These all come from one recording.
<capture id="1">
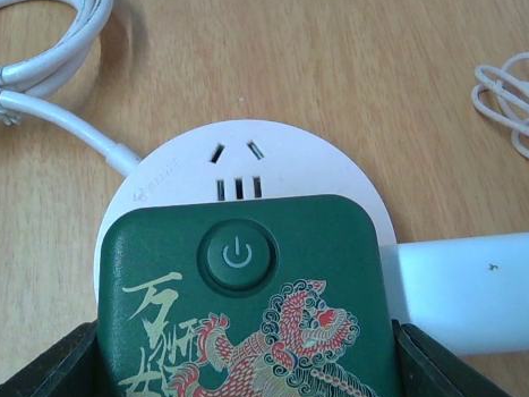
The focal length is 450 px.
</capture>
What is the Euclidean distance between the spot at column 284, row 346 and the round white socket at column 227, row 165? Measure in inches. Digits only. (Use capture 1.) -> 3.5
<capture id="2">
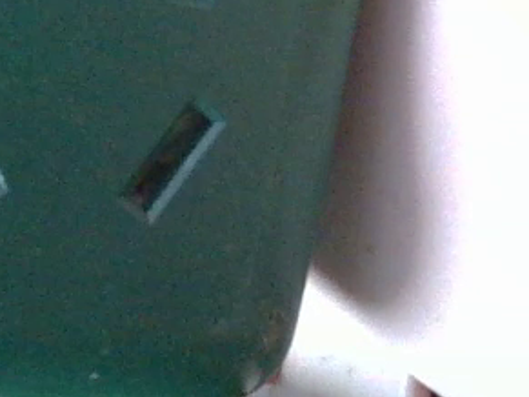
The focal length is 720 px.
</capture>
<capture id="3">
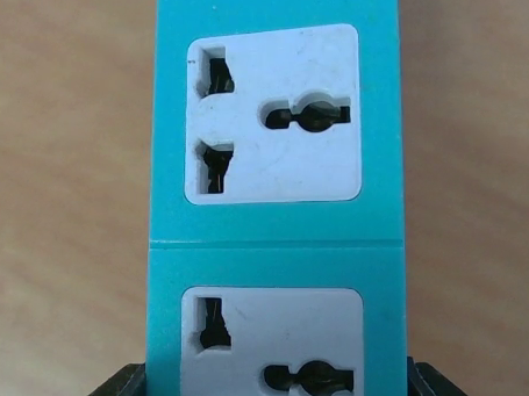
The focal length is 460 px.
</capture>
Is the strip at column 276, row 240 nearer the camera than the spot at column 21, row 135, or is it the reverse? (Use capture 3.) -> strip at column 276, row 240
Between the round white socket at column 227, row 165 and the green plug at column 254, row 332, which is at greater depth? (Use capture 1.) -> round white socket
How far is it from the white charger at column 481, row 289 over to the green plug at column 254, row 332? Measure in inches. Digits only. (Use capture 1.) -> 2.1
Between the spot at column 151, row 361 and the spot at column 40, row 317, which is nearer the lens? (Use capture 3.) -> spot at column 151, row 361
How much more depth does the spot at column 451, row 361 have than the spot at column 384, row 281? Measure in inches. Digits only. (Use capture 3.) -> 1.2
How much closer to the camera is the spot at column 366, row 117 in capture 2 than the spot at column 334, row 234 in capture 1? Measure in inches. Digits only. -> 1.0
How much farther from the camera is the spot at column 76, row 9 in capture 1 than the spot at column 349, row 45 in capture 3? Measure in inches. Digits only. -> 5.2
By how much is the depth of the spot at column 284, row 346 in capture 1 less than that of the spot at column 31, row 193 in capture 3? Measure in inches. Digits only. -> 1.9
